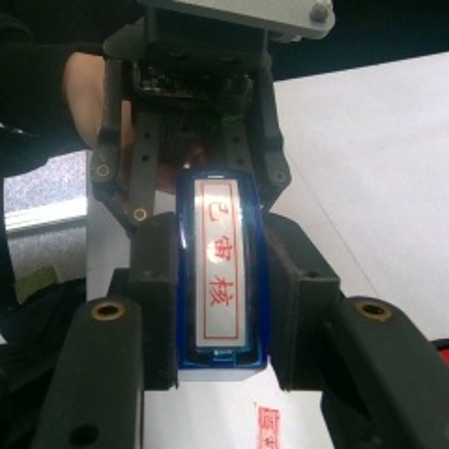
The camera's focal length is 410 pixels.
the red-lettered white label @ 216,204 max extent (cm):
4
